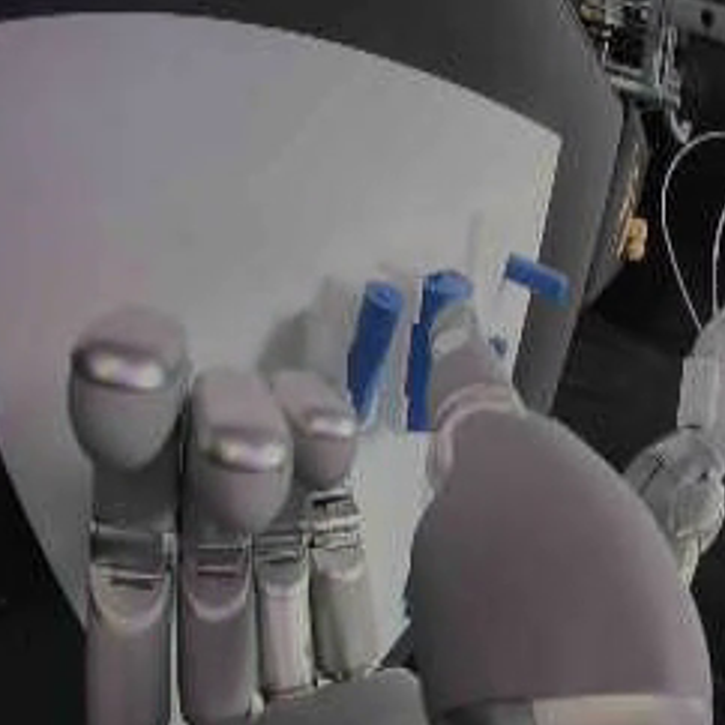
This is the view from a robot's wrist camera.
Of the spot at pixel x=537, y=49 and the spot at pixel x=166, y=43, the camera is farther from the spot at pixel x=537, y=49.
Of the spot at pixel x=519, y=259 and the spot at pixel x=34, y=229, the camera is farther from the spot at pixel x=519, y=259.
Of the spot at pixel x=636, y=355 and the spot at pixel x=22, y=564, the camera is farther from the spot at pixel x=636, y=355.
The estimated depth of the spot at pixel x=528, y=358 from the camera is 43.7 cm.
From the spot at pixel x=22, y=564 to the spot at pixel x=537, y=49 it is 34.0 cm.
